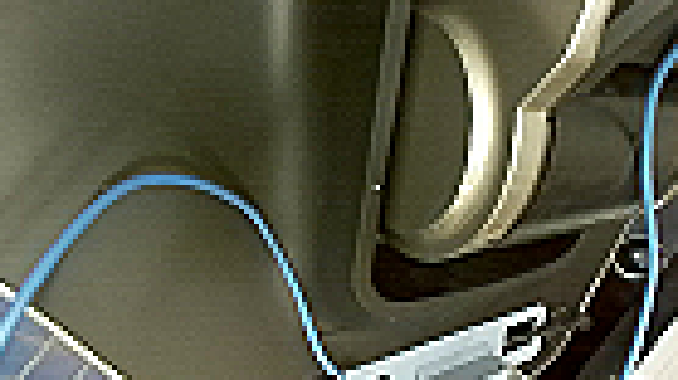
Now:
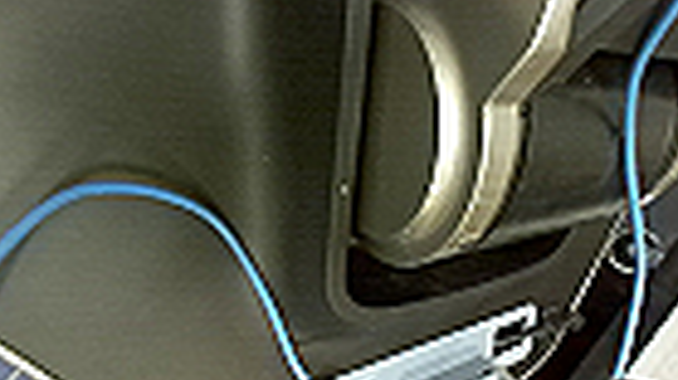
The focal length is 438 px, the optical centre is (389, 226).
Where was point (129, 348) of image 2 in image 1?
[166, 332]
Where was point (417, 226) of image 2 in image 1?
[445, 222]
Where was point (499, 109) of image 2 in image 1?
[531, 114]
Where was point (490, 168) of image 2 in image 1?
[518, 168]
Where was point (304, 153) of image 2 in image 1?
[338, 151]
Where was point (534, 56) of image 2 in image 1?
[567, 64]
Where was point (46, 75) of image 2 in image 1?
[106, 72]
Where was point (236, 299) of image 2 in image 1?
[266, 289]
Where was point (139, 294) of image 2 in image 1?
[178, 281]
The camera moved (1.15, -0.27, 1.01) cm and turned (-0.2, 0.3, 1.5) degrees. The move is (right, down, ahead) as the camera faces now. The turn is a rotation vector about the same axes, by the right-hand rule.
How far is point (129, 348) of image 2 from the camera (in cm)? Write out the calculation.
Same point in image 1: (166, 332)
Lens distortion: small
Without the rotation = (166, 332) rotated by (0.2, -0.3, -1.5) degrees = (166, 337)
Shift in x = 166 − 129 = 37 px
Pixels from centre = 166 − 389 = -223 px
Depth = (focal length × move right − pixels from centre × move ahead) ÷ shift = (438 × 1.15 − (-223) × 1.01) ÷ 37 = (503.7 − (-225.23)) ÷ 37 = 728.93 ÷ 37 = 19.7 cm
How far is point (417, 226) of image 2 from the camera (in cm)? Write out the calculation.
Same point in image 1: (445, 222)
Lens distortion: small
Without the rotation = (445, 222) rotated by (0.2, -0.3, -1.5) degrees = (443, 219)
Shift in x = 443 − 417 = 26 px
Pixels from centre = 443 − 389 = 54 px
Depth = (focal length × move right − pixels from centre × move ahead) ÷ shift = (438 × 1.15 − 54 × 1.01) ÷ 26 = (503.7 − 54.54) ÷ 26 = 449.16 ÷ 26 = 17.3 cm
